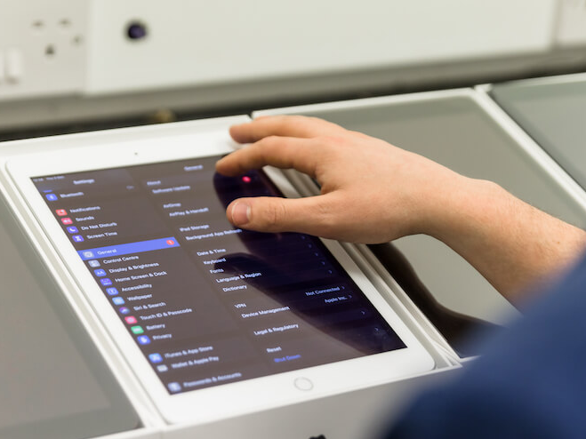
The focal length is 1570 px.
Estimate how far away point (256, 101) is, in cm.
126.1
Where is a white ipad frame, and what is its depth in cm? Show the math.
Position in the image: (107, 314)
Opposite edges: (28, 150), (356, 388)
Size in pixels = sqrt((356 - 28)**2 + (388 - 150)**2) = 405 px
Physical size ~ 24.0 cm
Depth = focal length * physical size / size in pixels = 1570 * 24.0 / 405 = 93.0 cm
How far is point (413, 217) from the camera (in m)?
1.00
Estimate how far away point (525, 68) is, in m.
1.37
